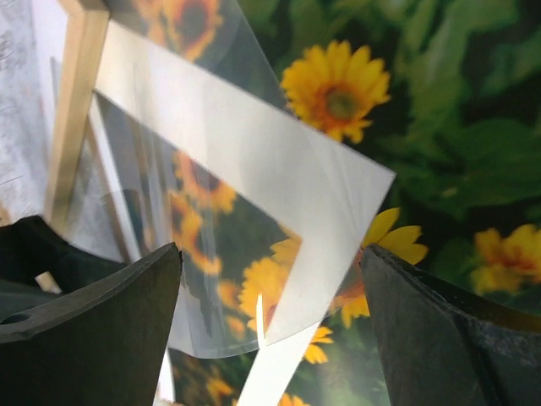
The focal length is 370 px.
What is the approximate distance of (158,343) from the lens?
0.120 m

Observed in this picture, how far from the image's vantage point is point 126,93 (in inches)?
9.12

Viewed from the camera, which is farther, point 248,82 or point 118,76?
point 118,76

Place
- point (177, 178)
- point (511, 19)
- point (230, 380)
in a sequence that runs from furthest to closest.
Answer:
point (230, 380)
point (177, 178)
point (511, 19)

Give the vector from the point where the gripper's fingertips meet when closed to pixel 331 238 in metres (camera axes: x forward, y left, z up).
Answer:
(0.013, -0.027, 0.004)

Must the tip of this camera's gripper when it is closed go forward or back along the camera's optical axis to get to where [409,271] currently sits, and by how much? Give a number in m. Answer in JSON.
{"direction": "back", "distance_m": 0.041}

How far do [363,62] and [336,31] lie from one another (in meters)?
0.015

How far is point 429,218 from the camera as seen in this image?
13.1 centimetres

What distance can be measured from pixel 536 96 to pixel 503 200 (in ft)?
0.105

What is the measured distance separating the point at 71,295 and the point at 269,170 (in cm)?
10.3

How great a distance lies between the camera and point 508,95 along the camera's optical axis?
0.106m

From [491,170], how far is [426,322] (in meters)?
0.057

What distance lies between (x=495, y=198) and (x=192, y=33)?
0.152 m

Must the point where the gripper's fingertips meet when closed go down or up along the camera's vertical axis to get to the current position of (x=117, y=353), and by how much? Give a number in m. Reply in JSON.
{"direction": "down", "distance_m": 0.017}

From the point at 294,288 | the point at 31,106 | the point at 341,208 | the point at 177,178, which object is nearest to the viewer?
the point at 341,208

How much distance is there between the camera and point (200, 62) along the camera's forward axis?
0.182 metres

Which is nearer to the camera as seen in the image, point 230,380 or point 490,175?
point 490,175

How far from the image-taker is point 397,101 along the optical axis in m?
0.126

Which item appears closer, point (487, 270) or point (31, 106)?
point (487, 270)

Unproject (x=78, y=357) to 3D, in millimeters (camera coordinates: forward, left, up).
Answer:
(72, 38, -31)

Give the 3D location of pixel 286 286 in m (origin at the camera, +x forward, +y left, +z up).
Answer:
(0.189, -0.009, -0.043)

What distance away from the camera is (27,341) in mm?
58

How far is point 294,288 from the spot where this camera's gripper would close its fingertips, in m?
0.045

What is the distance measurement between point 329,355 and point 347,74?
134mm

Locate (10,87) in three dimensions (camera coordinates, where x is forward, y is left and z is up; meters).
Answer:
(0.363, 0.259, 0.115)

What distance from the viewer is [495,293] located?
124mm

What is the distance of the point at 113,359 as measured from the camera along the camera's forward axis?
0.087 meters
